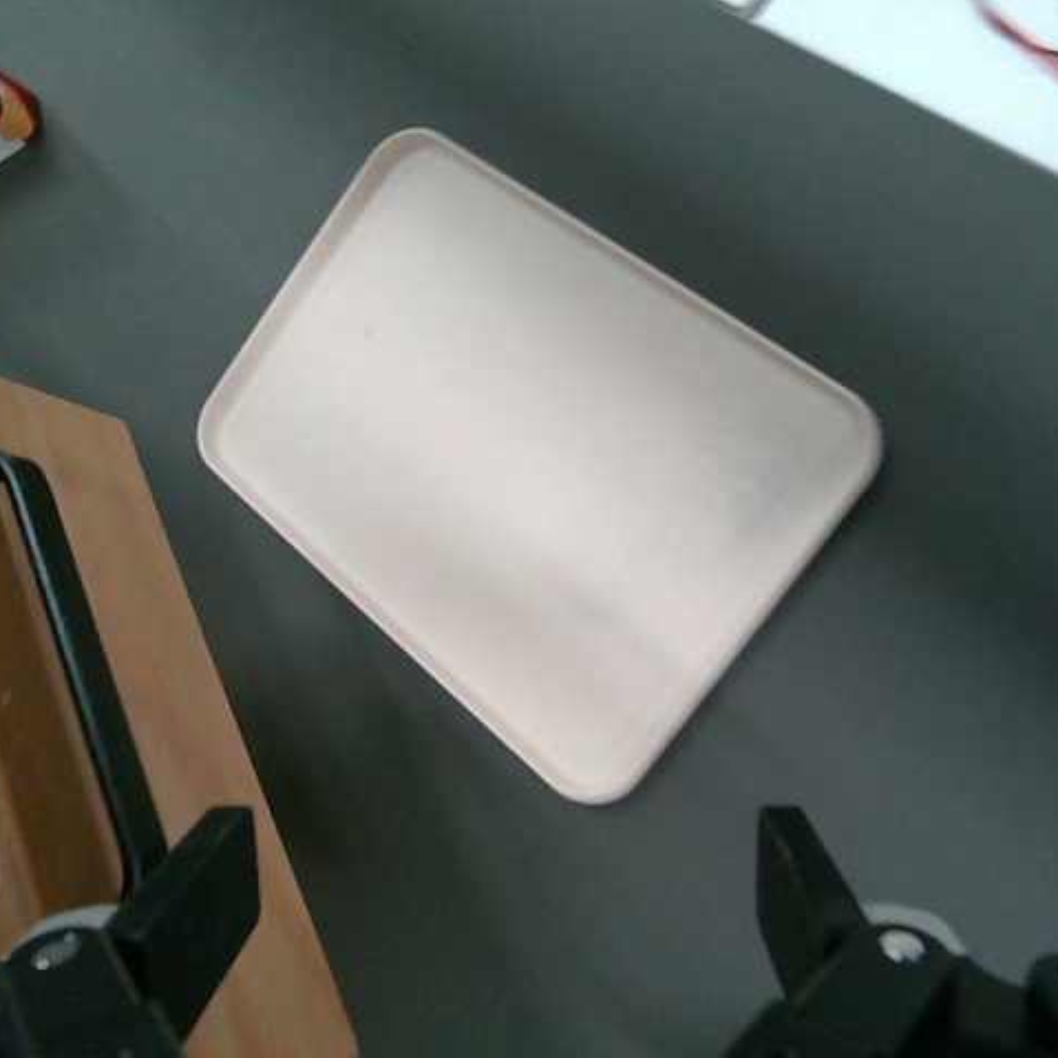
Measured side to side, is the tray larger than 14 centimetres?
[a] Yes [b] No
a
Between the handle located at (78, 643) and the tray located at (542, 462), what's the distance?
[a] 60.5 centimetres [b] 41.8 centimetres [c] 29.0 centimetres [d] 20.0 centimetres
c
